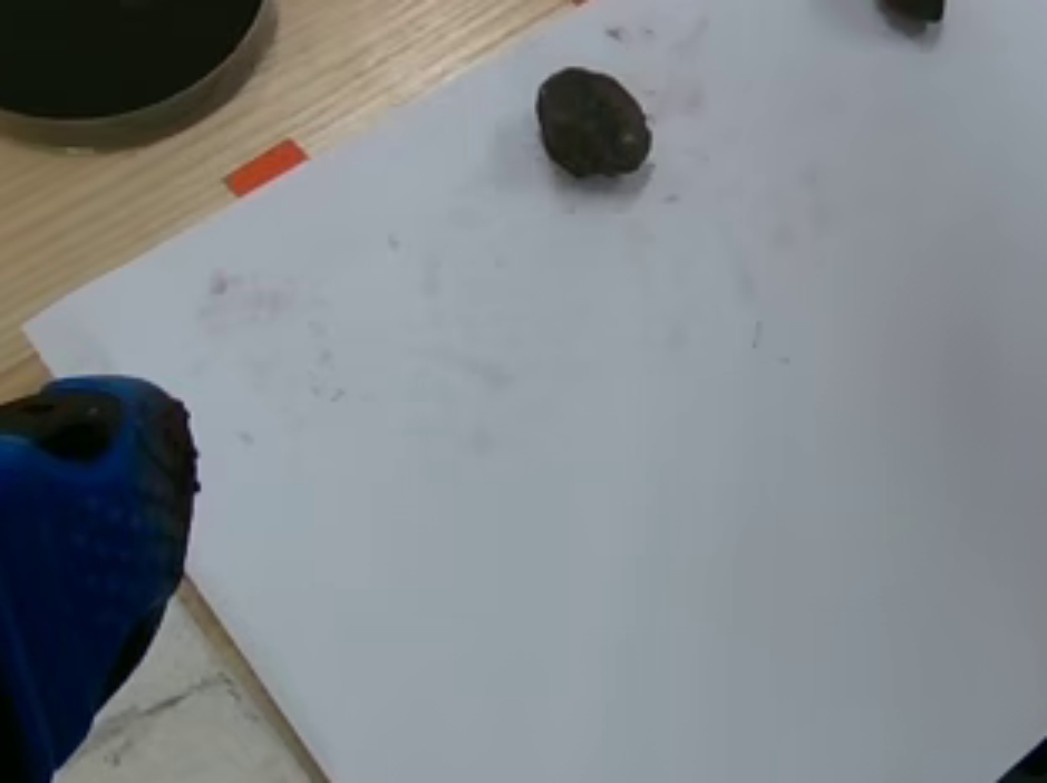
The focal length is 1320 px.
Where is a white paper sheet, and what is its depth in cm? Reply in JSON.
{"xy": [804, 396], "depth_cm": 31.0}
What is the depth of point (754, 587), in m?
0.292
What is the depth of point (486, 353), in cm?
30.7
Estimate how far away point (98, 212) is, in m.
0.310
